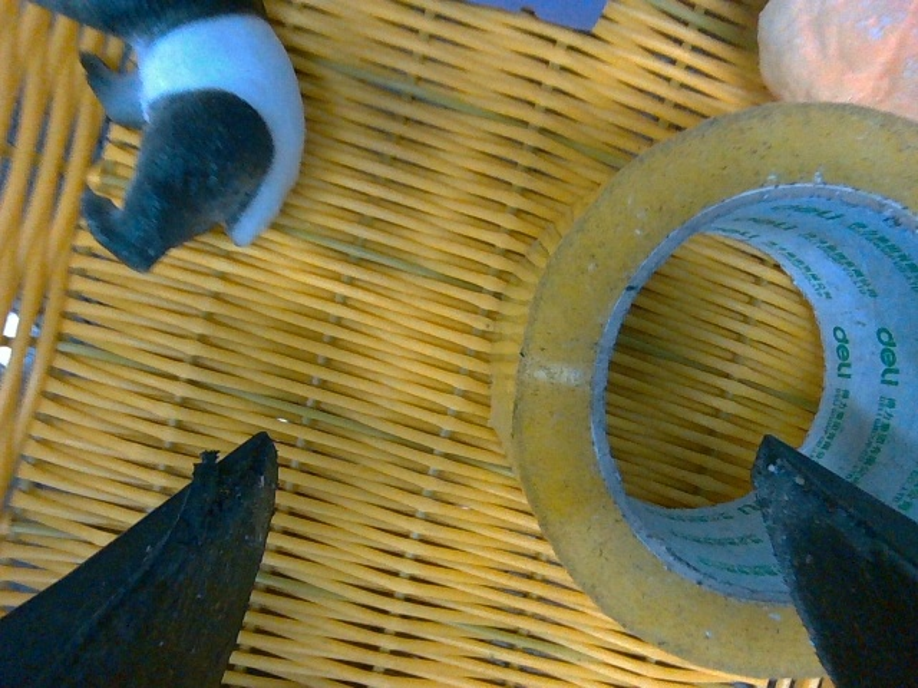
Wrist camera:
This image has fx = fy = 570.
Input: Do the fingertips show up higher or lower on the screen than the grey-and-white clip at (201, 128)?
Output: The fingertips are lower in the image.
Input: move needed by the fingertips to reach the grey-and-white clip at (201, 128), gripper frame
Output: About 0.059m to the left, 0.050m up and 0.036m forward.
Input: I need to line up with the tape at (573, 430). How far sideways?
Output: Something like 0.011m to the right.
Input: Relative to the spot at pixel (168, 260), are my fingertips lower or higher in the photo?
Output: In the photo, the fingertips appear lower than the spot at pixel (168, 260).
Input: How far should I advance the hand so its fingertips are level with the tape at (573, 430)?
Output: About 0.005m, forward only.
